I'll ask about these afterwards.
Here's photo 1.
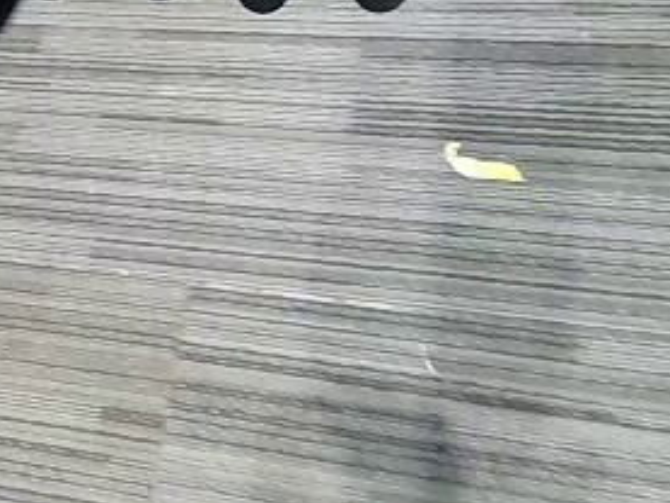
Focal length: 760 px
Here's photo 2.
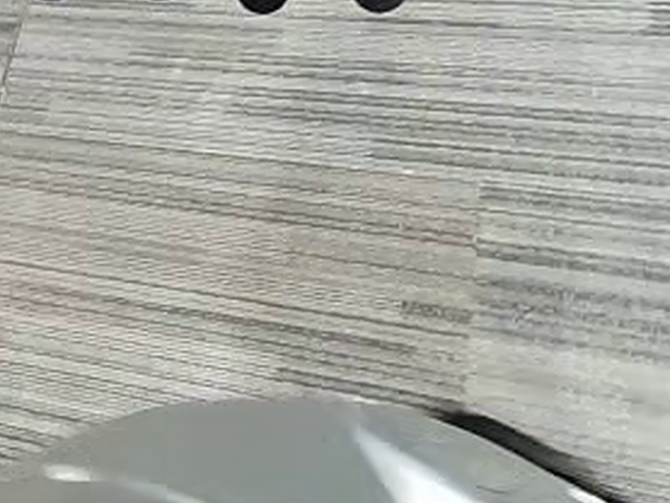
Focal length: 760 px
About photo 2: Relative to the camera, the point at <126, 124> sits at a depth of seven hundred thirty-one millimetres.
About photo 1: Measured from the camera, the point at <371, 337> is six hundred sixty-one millimetres away.
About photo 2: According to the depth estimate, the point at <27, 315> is six hundred ninety millimetres from the camera.
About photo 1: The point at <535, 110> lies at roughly seven hundred ten millimetres from the camera.
